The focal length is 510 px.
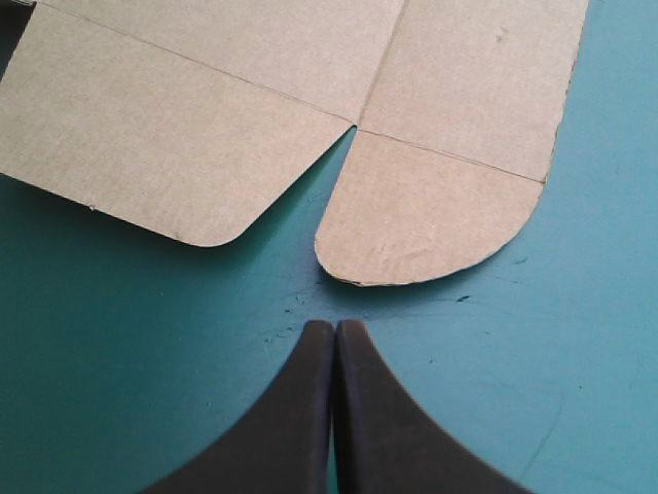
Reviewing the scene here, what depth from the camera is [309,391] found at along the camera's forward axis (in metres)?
0.086

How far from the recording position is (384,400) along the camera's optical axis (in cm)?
8.4

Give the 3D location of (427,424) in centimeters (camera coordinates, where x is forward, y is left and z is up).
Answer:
(7.8, -1.5, -3.1)

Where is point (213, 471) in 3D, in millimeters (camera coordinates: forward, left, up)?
(63, 14, -30)

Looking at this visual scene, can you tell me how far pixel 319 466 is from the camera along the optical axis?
2.58 inches

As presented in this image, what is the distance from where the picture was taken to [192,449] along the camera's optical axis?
202mm

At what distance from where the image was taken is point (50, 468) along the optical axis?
203 millimetres

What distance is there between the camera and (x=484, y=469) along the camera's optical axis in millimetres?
65

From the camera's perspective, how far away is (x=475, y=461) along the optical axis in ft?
0.222

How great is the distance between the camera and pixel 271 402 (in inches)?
3.26

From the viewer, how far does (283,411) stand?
8.0 centimetres

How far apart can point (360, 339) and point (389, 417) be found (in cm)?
2.9

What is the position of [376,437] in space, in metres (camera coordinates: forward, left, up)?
(0.073, -0.007, -0.031)
